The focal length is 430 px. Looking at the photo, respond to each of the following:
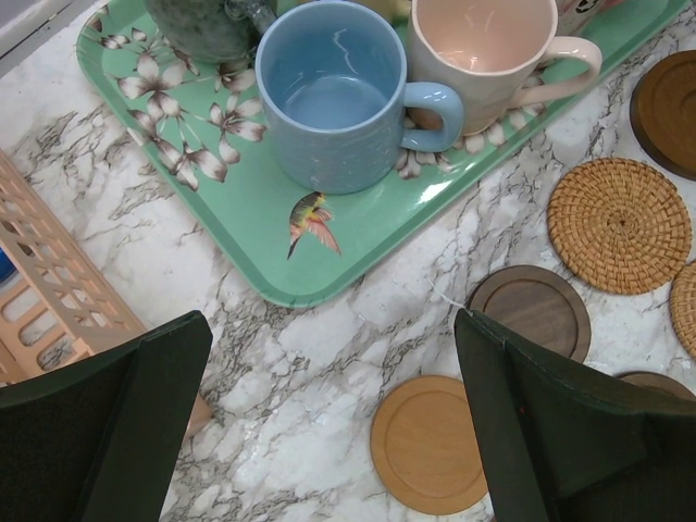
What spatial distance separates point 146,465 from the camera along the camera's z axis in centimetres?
10.3

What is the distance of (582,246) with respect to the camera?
315 millimetres

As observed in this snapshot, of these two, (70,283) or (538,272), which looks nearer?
(70,283)

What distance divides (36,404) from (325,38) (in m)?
0.279

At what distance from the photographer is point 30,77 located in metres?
0.356

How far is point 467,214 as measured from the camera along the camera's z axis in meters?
0.326

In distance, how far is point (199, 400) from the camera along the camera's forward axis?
11.60 inches

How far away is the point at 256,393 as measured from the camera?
0.302 metres

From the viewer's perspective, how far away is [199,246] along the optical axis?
0.324m

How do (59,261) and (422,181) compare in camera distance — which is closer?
(59,261)

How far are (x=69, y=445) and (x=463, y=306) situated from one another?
0.272 m

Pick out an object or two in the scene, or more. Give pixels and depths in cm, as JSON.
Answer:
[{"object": "pink cup", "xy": [479, 54], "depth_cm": 31.3}, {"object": "light orange coaster", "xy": [426, 444], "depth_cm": 28.9}, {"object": "blue cup", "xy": [332, 98], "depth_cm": 33.1}]

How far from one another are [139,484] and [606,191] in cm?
34.9

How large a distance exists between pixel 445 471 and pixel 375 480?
4.7cm

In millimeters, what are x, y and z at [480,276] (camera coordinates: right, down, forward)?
(95, 7, 317)

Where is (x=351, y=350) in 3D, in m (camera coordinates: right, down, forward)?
(0.000, 0.060, 0.307)

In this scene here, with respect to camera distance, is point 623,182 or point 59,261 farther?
point 623,182

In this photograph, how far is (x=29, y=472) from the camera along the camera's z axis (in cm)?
6.6
